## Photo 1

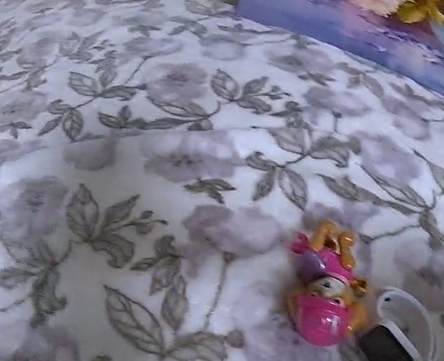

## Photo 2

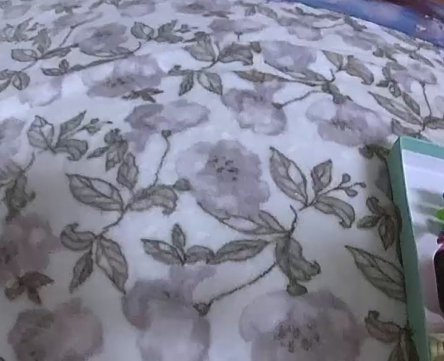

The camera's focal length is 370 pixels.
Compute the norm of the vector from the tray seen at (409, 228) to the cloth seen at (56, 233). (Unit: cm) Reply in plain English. It's about 24 cm.
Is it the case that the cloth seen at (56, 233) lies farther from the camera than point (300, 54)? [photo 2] No
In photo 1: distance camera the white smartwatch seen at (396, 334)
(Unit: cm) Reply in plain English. About 18 cm.
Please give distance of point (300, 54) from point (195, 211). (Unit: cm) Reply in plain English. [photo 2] Estimated: 22 cm.
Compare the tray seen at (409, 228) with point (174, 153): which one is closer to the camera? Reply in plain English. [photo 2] Looks like the tray seen at (409, 228).
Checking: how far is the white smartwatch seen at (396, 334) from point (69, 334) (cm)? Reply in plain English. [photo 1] I'd say 20 cm.
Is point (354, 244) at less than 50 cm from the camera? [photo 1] Yes
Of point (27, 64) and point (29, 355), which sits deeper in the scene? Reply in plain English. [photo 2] The farther one is point (27, 64).
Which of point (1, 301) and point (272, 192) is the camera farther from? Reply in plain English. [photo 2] That would be point (272, 192).
